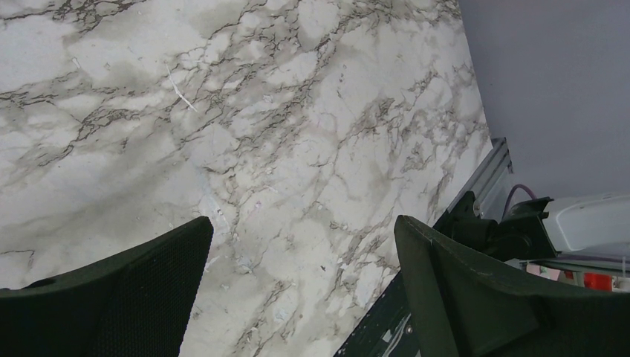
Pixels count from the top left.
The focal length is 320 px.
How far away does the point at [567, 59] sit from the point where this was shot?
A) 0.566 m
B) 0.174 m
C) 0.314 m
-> A
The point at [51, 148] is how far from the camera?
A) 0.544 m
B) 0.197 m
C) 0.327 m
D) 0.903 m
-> B
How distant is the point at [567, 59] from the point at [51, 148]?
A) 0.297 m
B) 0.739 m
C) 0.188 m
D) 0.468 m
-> B
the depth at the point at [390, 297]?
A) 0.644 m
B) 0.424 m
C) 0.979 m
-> B
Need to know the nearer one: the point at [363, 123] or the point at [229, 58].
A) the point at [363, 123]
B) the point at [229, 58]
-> B
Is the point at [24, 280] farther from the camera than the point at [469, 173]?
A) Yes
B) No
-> B
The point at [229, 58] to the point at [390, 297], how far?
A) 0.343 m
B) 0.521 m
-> A
